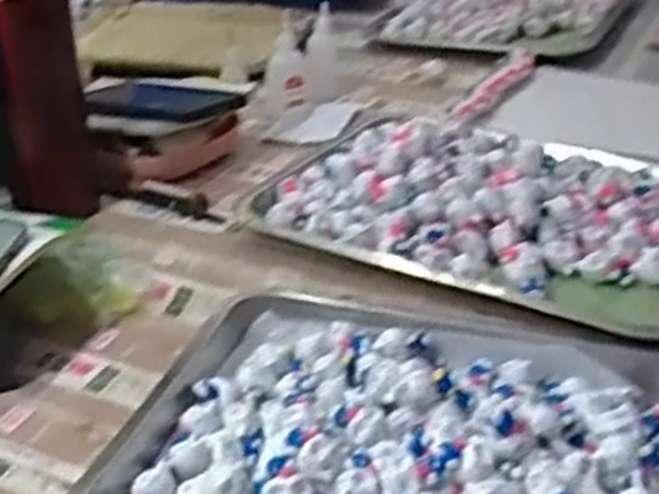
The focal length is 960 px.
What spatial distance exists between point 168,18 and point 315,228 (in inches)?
24.39

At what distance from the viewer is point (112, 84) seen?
96.0 centimetres

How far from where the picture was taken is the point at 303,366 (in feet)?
1.982

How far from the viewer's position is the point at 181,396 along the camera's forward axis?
22.44 inches

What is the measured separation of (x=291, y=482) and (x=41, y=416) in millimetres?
199

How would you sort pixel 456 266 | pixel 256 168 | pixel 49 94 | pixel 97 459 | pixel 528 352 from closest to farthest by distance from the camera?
pixel 97 459 < pixel 528 352 < pixel 456 266 < pixel 49 94 < pixel 256 168

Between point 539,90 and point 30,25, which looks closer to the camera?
point 30,25

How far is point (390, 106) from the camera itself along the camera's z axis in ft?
3.160

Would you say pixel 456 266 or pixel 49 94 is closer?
pixel 456 266

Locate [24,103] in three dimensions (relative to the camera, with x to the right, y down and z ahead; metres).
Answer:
(-0.234, -0.110, 0.727)

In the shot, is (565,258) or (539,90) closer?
(565,258)

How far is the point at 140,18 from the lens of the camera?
4.031ft

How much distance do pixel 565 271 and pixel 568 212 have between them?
4.7cm

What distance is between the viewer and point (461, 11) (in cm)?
115.1

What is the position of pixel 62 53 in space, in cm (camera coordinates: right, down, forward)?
(-20.6, -14.8, 73.4)

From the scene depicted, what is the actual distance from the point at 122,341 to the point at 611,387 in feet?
1.039

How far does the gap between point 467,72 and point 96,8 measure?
0.520 m

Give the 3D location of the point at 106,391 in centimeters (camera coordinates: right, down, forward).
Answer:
(-14.5, 9.4, 61.0)

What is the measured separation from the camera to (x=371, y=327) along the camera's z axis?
2.011 ft

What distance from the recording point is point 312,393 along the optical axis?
57.0cm

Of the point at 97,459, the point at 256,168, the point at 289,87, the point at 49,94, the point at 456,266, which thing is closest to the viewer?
the point at 97,459

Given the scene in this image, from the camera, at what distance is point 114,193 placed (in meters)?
0.799

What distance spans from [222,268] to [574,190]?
26.6 centimetres
